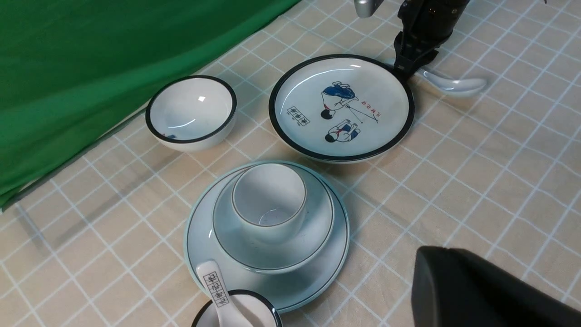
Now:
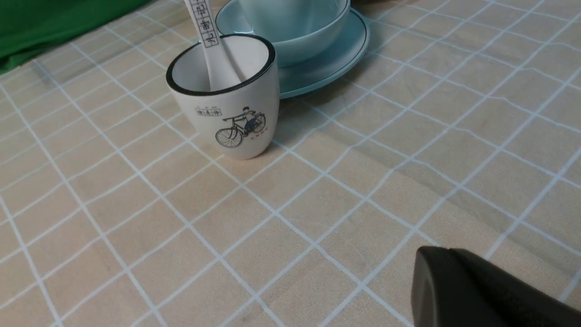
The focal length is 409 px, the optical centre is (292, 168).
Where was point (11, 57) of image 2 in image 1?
out of view
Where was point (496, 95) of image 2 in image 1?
hidden
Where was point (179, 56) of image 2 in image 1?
[196, 320]
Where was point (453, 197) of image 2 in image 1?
out of view
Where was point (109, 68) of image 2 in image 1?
[101, 229]
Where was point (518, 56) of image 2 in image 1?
hidden
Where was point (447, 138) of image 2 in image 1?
out of view
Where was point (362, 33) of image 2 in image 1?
[343, 226]
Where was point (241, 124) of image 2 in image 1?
out of view
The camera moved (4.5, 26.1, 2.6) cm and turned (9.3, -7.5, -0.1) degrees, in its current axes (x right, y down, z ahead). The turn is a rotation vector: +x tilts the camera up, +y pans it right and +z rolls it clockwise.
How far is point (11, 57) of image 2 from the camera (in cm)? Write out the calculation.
In image 1: out of view, so can't triangulate
Depth ≈ 50.1 cm
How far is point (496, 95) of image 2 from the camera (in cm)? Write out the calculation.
In image 1: hidden, so can't triangulate
Depth ≈ 32.5 cm
